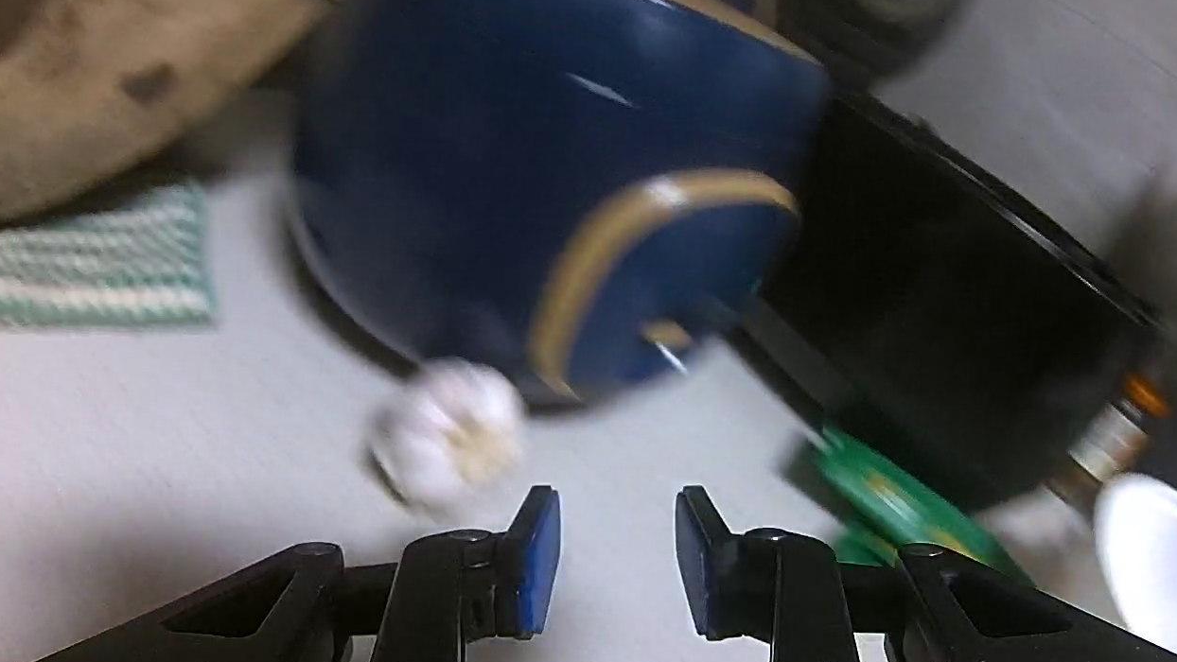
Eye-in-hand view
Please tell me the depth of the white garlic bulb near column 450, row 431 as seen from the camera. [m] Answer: Roughly 0.226 m
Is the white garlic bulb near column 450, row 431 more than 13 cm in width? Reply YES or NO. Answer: NO
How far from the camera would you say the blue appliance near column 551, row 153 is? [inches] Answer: Roughly 8.3 in
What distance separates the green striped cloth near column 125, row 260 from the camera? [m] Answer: Roughly 0.248 m
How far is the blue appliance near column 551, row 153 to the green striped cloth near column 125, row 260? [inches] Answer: Roughly 7.7 in
